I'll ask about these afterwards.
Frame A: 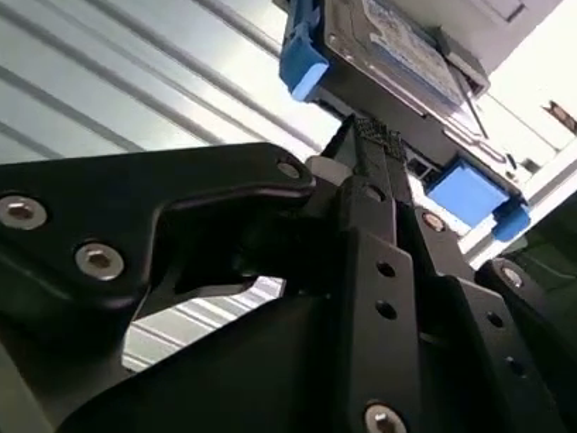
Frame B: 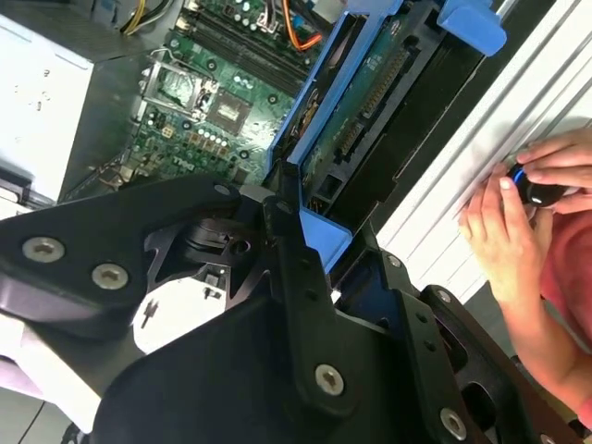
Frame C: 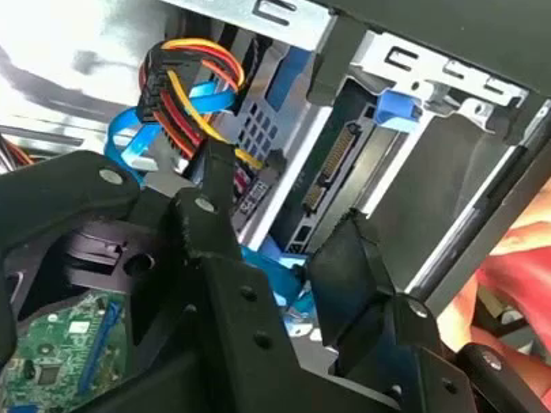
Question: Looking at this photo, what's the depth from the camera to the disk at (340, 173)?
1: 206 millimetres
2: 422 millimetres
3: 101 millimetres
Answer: 1

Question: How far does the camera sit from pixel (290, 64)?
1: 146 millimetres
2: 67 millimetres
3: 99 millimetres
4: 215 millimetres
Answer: 4

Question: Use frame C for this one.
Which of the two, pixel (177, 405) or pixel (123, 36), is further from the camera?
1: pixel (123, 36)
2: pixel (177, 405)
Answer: 1

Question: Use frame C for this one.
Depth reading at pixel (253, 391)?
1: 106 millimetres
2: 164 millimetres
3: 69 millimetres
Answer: 3

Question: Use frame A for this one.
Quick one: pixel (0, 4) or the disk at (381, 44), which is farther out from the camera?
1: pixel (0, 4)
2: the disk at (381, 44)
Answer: 1

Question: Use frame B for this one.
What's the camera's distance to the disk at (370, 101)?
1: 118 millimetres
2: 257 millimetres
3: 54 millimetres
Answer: 1

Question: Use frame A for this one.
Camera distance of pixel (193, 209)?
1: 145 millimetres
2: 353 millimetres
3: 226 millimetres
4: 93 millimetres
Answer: 4

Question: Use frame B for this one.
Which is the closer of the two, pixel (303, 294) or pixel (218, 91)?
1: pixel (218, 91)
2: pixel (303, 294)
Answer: 2

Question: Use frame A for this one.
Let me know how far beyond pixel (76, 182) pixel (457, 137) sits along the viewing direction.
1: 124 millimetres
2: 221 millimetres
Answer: 1

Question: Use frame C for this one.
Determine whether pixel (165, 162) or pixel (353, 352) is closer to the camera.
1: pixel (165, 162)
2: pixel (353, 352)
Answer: 2

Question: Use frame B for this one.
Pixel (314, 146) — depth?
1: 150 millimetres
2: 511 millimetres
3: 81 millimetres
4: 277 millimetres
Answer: 1

